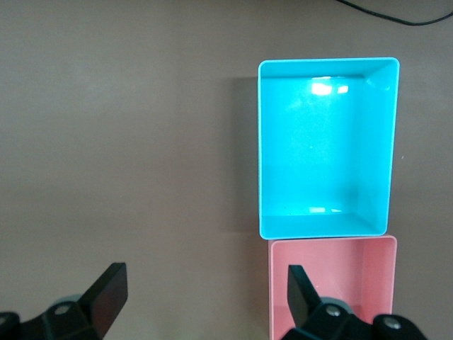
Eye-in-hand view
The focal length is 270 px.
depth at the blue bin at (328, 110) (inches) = 22.4
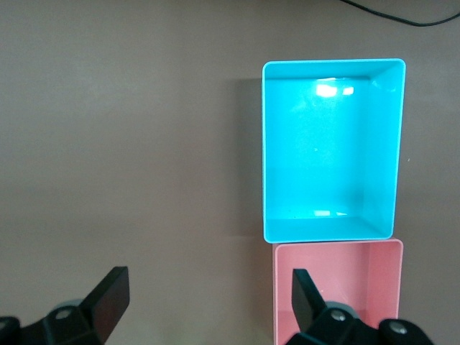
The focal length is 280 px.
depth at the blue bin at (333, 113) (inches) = 22.4
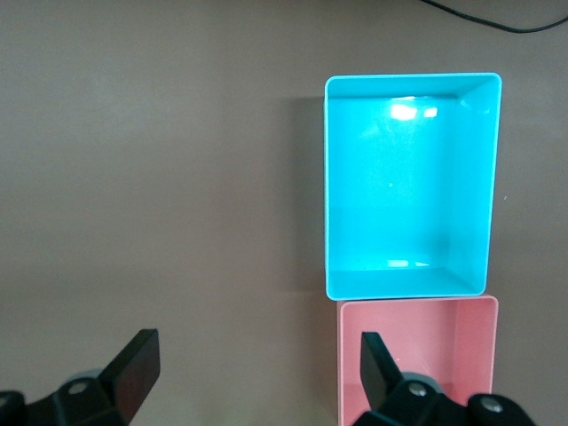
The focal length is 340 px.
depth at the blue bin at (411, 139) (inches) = 22.4
